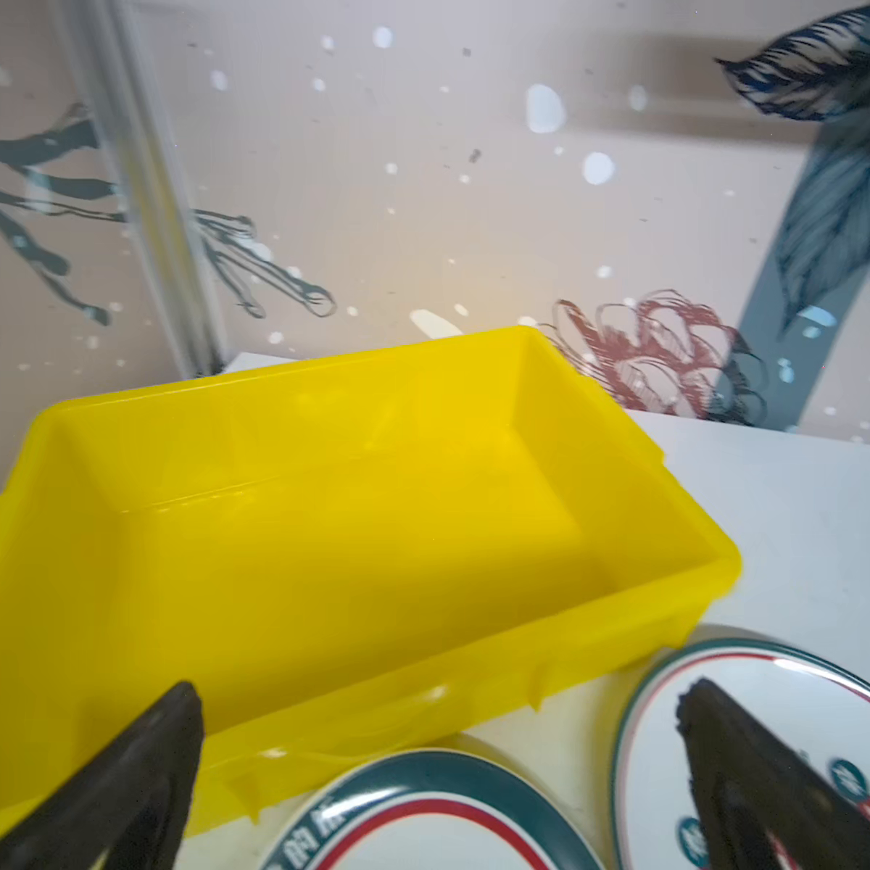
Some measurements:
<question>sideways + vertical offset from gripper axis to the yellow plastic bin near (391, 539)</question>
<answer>3 cm to the left; 14 cm down</answer>
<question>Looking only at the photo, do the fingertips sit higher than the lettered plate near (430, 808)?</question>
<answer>yes</answer>
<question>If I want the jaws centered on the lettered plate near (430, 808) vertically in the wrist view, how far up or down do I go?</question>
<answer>18 cm down</answer>
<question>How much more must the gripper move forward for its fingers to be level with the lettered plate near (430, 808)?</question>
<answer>7 cm</answer>
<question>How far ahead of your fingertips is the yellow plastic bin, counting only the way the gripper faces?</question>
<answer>22 cm</answer>
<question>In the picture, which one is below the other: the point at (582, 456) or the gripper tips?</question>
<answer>the gripper tips</answer>
